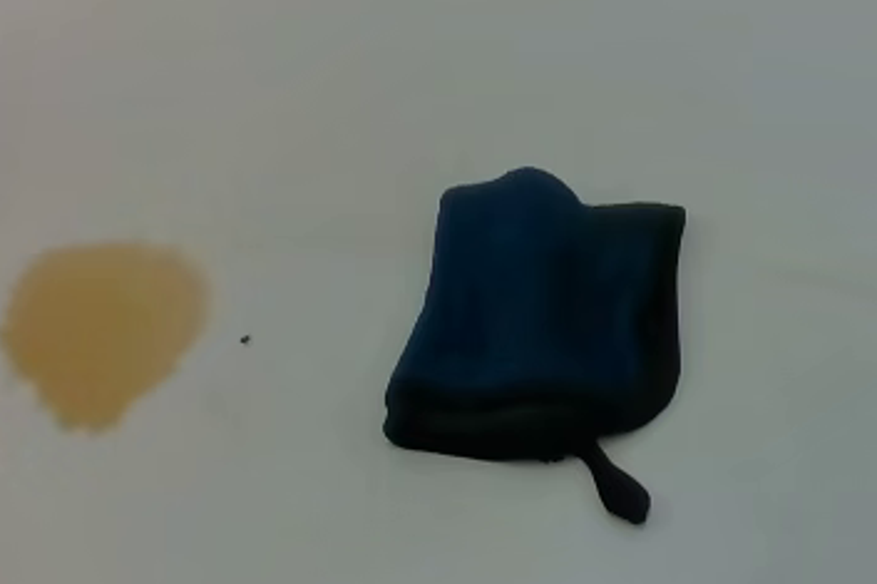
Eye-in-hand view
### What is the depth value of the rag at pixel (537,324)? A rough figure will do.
Roughly 57 centimeters.

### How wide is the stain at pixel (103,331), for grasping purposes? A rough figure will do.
Roughly 8 centimeters.

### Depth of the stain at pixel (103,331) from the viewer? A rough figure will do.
Roughly 60 centimeters.

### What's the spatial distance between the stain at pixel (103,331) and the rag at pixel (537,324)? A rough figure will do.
Roughly 18 centimeters.

